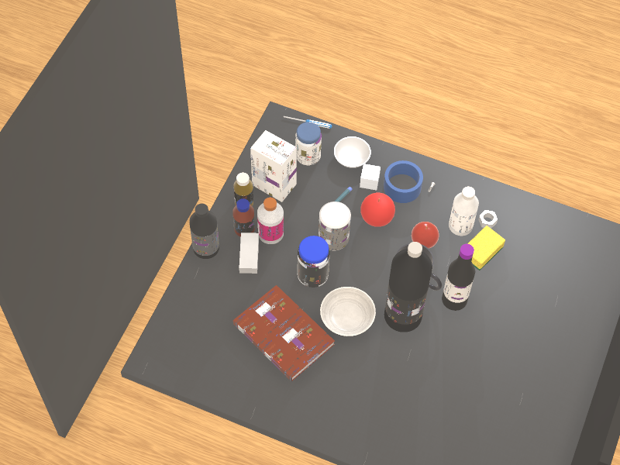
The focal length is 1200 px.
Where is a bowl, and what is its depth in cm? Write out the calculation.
Location: (352, 152)
Edges: (334, 152), (370, 152)
Apparent span = 370 − 334 = 36 px
Real span ≈ 9.1 cm
Distance = focal length × real span / apparent span = 1200 × 9.1 / 36 = 303.3 cm
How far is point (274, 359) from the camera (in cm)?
269.8
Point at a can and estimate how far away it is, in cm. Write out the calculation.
Location: (335, 225)
Edges: (318, 225), (349, 225)
Apparent span = 349 − 318 = 31 px
Real span ≈ 7.2 cm
Distance = focal length × real span / apparent span = 1200 × 7.2 / 31 = 278.7 cm
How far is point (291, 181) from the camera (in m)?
2.915
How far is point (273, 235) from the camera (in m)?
2.842
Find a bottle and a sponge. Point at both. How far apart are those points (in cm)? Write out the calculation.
Bottle: pixel (204, 232), depth ≈ 274.7 cm
Sponge: pixel (485, 246), depth ≈ 283.7 cm
Offset across the image ≈ 65.7 cm
Depth offset = 283.7 − 274.7 = 9.0 cm
Distance = √(offset across the image² + depth offset²) = √(65.7² + 9.0²) = 66.3 cm
